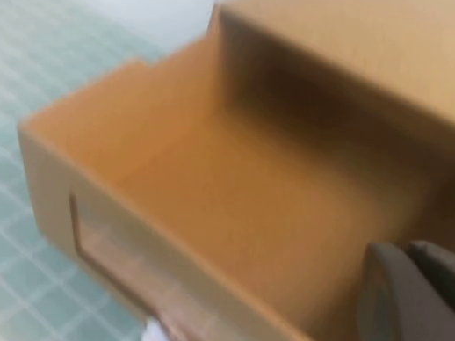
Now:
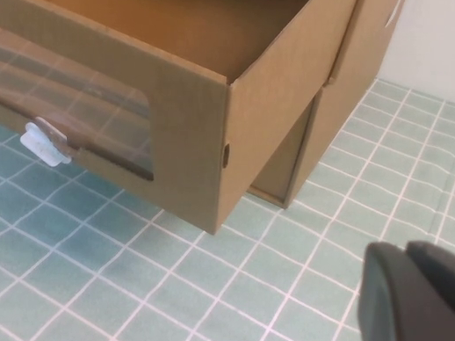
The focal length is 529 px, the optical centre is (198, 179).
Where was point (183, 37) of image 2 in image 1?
[298, 208]
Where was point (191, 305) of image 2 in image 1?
out of view
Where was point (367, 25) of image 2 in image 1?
out of view
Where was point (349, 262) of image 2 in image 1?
out of view
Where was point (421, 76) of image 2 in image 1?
out of view
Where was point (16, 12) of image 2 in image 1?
[182, 264]
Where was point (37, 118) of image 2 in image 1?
[160, 313]
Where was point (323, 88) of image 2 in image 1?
hidden
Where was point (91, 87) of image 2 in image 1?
[234, 325]
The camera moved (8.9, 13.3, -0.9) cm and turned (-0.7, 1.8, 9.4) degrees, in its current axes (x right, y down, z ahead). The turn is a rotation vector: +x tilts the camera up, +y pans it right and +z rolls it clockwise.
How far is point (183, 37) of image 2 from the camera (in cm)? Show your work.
Match in image 1: (298, 208)
Lens distortion: small
With the camera's turn undone = (298, 208) rotated by (0.7, -1.8, -9.4) degrees = (284, 186)
Disparity in y = 186 - 37 = 149 px
Pixels from centre = 186 - 179 = 7 px
Depth = (focal length * move down - pixels from centre * move ahead) / disparity = (529 * 13.3 - 7 * (-0.9)) / 149 = (7035.7 - (-6.3)) / 149 = 7042 / 149 = 47.3 cm
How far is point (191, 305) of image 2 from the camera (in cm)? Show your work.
Match in image 1: out of view, so can't triangulate
Estimated depth ~ 43.8 cm
